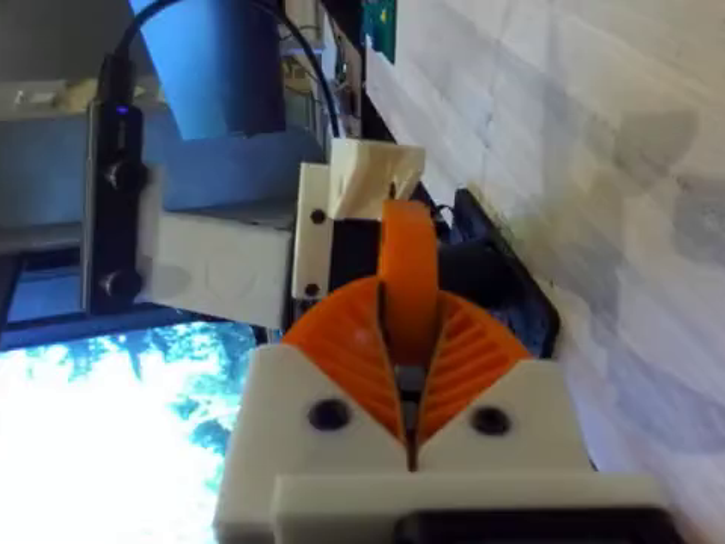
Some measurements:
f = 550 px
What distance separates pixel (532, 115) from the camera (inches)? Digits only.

16.0

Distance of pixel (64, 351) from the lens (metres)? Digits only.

2.945

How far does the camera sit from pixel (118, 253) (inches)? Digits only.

13.8

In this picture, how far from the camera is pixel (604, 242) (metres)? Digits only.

0.344

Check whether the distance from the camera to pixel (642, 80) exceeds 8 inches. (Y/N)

Y

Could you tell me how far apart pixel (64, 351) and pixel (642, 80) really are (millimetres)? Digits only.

3181

